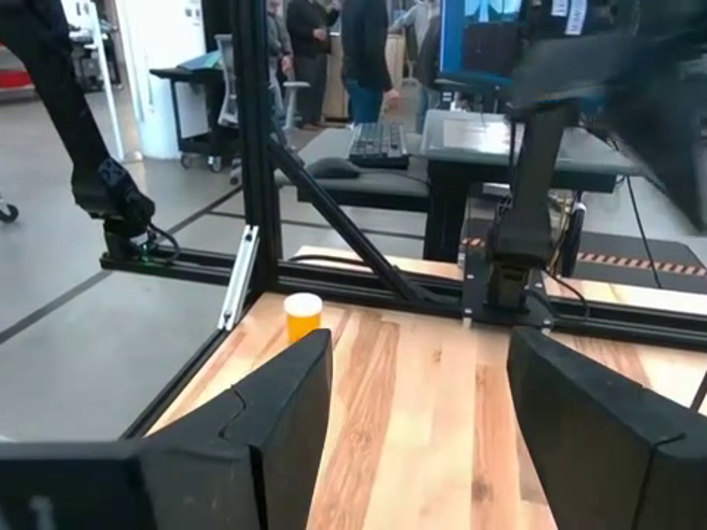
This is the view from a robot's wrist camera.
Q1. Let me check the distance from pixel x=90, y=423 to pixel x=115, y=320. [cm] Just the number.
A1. 62.1

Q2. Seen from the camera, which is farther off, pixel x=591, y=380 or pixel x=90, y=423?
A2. pixel x=90, y=423

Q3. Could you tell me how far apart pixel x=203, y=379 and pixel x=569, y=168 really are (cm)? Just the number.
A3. 78.9

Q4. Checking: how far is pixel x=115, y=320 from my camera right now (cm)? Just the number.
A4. 210.5

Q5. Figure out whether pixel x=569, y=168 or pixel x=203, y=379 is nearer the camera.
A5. pixel x=203, y=379

